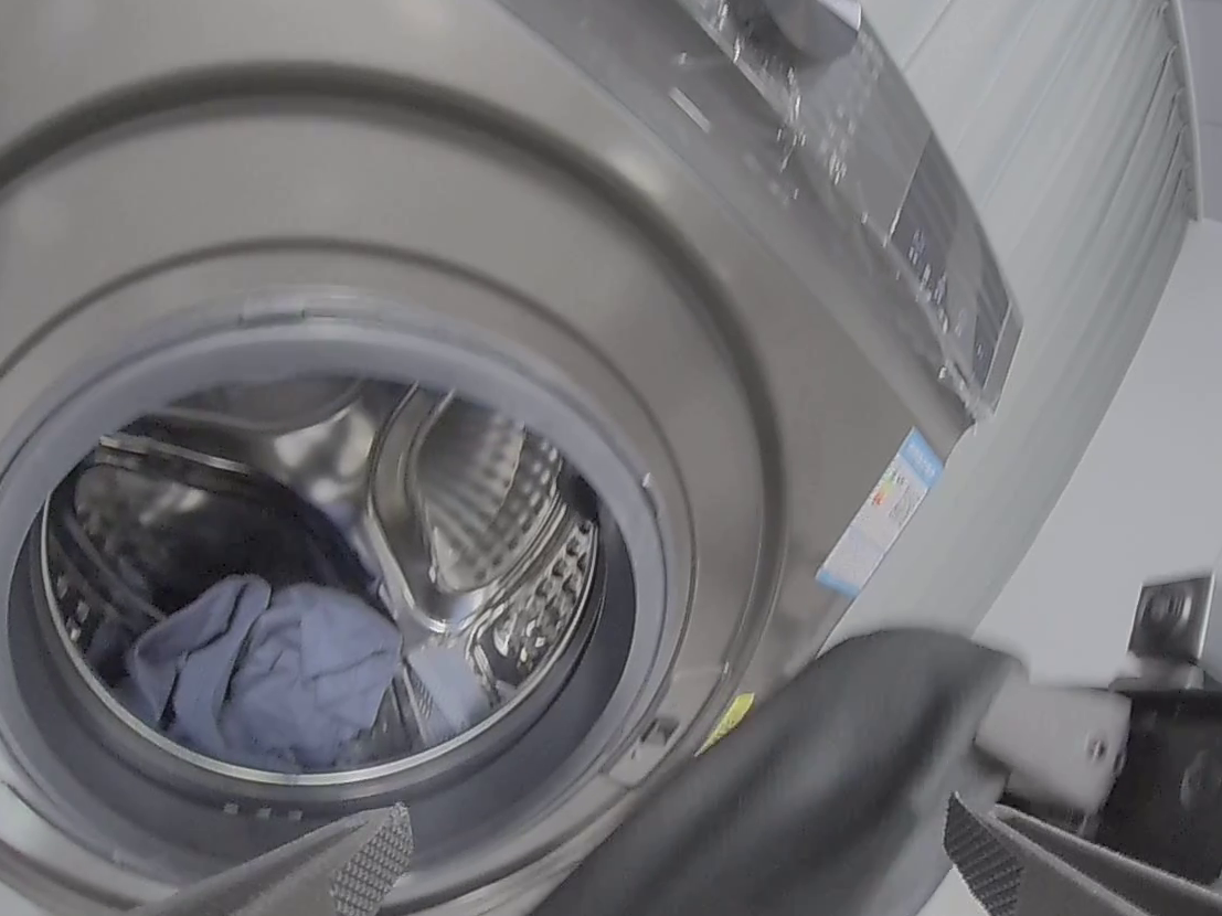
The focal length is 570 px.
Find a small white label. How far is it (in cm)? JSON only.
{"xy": [913, 469], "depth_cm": 35.9}
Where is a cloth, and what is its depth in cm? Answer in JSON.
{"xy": [258, 675], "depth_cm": 36.7}
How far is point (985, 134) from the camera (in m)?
1.013
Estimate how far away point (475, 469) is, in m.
0.534
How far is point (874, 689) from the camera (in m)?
0.129
